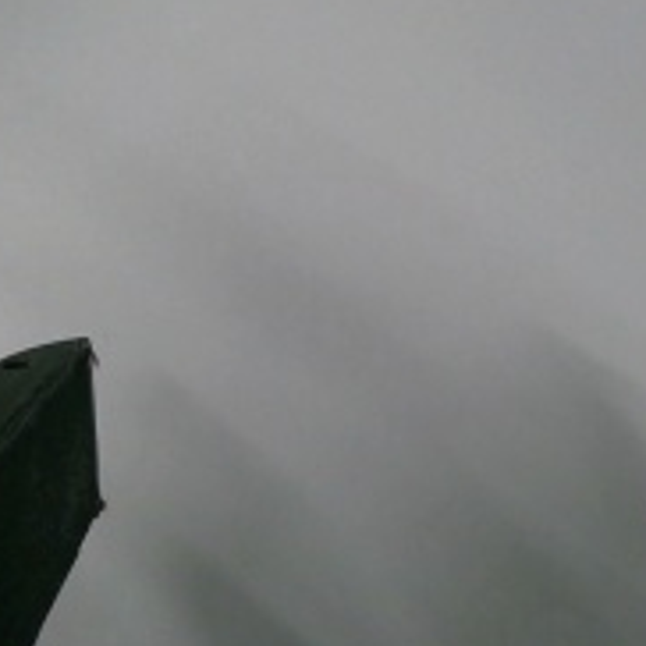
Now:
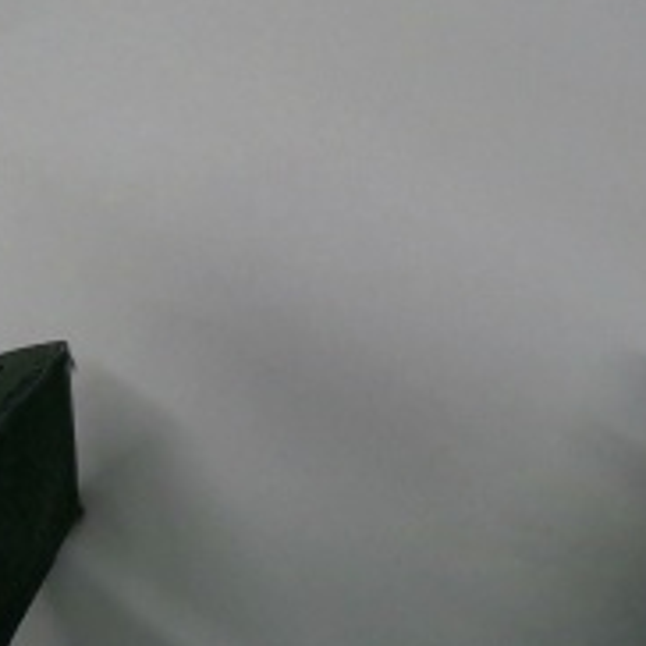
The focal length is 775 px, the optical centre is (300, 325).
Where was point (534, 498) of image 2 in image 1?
[552, 628]
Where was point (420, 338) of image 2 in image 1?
[459, 467]
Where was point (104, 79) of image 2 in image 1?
[176, 183]
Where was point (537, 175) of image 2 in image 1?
[576, 306]
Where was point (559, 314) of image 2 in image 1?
[586, 449]
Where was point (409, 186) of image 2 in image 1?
[457, 311]
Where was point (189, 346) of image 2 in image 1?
[252, 464]
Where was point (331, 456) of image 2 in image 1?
[376, 578]
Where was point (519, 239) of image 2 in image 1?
[555, 372]
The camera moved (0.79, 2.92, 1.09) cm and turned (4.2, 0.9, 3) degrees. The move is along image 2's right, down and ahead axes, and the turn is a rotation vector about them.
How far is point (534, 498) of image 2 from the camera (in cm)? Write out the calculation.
In image 1: (552, 628)
Lens distortion: small
Corrected for the turn = (552, 628) rotated by (-4.2, -0.9, -3) degrees = (564, 680)
Disparity in y = 680 − 498 = 182 px
Pixels from centre = 680 − 325 = 355 px
Depth = (focal length × move down − pixels from centre × move ahead) / disparity = (775 × 2.92 − 355 × 1.09) / 182 = (2263 − 386.95) / 182 = 1876.05 / 182 = 10.3 cm
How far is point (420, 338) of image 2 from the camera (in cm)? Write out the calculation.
In image 1: (459, 467)
Lens distortion: small
Corrected for the turn = (459, 467) rotated by (-4.2, -0.9, -3) degrees = (458, 518)
Disparity in y = 518 − 338 = 180 px
Pixels from centre = 518 − 325 = 193 px
Depth = (focal length × move down − pixels from centre × move ahead) / disparity = (775 × 2.92 − 193 × 1.09) / 180 = (2263 − 210.37) / 180 = 2052.63 / 180 = 11.4 cm
